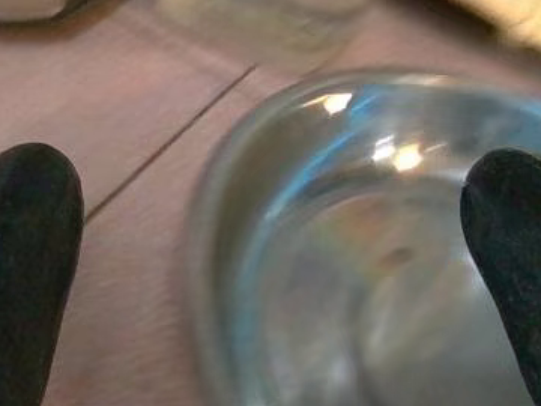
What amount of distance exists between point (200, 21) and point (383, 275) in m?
0.111

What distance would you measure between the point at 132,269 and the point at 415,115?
9.5 cm

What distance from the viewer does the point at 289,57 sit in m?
0.218

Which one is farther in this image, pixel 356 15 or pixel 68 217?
pixel 356 15

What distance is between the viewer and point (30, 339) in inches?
2.93

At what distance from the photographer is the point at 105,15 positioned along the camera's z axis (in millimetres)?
213

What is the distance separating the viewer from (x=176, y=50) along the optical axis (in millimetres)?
213

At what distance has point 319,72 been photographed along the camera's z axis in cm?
22.8

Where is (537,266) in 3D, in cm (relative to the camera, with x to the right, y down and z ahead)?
(3.6, 0.8, 8.4)

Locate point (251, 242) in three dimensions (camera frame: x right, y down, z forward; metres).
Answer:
(-0.005, 0.010, 0.160)

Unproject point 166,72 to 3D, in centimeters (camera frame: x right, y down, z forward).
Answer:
(-3.6, -4.5, 20.4)

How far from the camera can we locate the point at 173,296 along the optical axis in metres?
0.148

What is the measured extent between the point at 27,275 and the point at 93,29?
155 mm

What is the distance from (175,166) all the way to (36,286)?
104mm

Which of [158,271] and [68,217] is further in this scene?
[158,271]

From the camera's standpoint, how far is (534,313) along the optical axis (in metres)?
0.085

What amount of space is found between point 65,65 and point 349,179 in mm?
99

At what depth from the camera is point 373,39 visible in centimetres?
24.8

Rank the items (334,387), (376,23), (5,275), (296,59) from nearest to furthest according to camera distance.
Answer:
(5,275) → (334,387) → (296,59) → (376,23)

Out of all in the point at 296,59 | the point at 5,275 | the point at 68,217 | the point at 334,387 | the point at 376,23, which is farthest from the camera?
the point at 376,23

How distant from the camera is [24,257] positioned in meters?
0.072

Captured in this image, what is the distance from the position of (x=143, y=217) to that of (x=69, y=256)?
0.235ft
